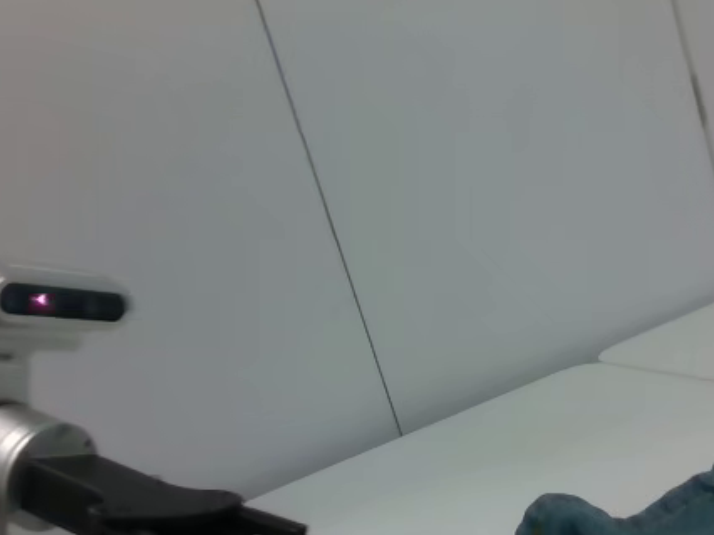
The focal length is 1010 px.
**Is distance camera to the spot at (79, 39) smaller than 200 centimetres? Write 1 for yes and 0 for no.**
1

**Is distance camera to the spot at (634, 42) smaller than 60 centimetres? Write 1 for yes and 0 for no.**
0

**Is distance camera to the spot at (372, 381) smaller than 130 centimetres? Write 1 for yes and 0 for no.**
1

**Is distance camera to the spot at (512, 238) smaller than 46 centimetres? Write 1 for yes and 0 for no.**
0

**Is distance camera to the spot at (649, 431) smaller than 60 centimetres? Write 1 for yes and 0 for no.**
0

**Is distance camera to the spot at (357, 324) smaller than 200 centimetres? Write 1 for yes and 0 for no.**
1

